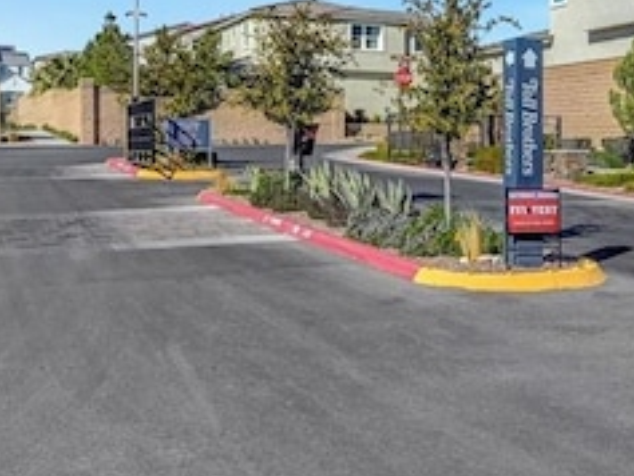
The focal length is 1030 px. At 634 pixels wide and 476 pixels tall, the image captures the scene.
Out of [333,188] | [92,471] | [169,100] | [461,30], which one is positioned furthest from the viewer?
[169,100]

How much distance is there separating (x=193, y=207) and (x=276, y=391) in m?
16.0

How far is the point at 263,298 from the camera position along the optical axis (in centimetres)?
1189

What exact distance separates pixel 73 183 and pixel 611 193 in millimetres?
15402

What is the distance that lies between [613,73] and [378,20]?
110 feet

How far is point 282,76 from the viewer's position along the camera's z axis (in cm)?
2318

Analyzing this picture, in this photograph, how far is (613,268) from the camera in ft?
44.0

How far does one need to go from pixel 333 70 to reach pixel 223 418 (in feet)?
55.5

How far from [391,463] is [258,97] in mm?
18687

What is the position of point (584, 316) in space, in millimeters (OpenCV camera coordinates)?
(2694, 811, 10256)

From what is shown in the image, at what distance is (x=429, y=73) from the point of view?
15.3 meters

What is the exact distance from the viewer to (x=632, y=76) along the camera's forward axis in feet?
103

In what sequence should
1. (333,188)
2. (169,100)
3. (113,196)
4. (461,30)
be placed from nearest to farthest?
(461,30), (333,188), (113,196), (169,100)

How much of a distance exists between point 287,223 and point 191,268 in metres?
4.65

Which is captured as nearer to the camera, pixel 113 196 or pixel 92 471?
pixel 92 471

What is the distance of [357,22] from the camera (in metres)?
64.6

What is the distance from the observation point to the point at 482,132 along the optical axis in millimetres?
39235

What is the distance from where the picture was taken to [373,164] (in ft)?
130

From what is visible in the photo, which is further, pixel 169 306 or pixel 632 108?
pixel 632 108

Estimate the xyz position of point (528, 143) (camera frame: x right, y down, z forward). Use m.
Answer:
(2.64, -1.19, 12.75)

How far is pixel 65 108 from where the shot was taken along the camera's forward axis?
229 feet

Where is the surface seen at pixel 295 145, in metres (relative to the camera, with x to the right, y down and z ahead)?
(-0.46, -2.15, 24.30)

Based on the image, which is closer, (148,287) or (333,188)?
(148,287)
